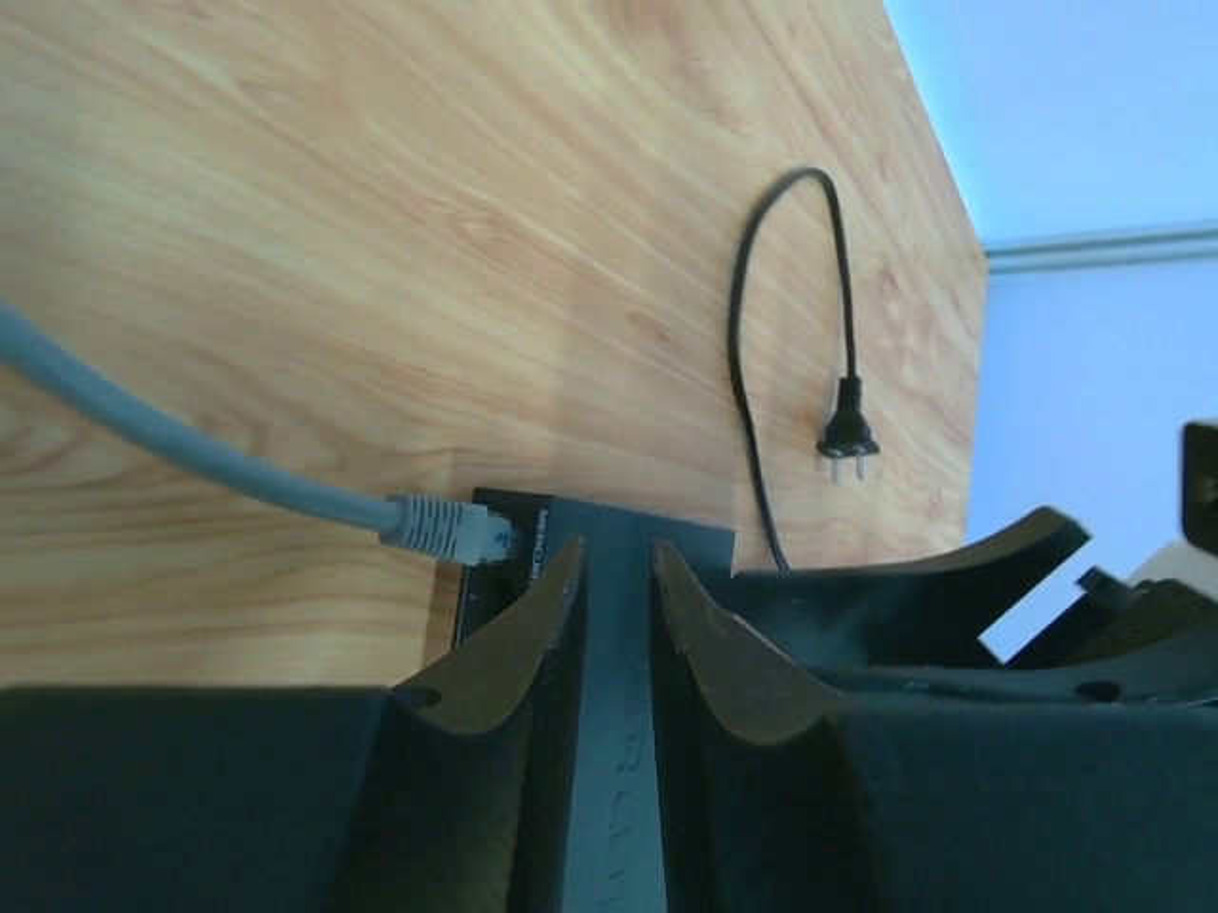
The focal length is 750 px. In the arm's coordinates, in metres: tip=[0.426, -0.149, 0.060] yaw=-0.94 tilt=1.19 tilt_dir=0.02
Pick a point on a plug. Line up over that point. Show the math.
Plug: pixel (847, 438)
Spot straight below the gripper: (488, 550)
Gap right in the picture: about 0.253 m
Gap up in the picture: about 0.034 m
Picture right, in the arm's axes = (cos(yaw), sin(yaw)) = (cos(-0.94), sin(-0.94)) = (0.590, -0.808)
Picture up, in the arm's axes = (-sin(yaw), cos(yaw)) = (0.808, 0.590)
Move = gap right * picture right + gap up * picture up = 0.253 * (0.590, -0.808) + 0.034 * (0.808, 0.590) = (0.177, -0.184) m
Goal = tip + move = (0.426, -0.149) + (0.177, -0.184) = (0.603, -0.333) m
Length of the move = sqrt(0.177^2 + (-0.184)^2) = 0.255 m
Already lined up (within 0.02 m)? 0.255 >= 0.02, so no
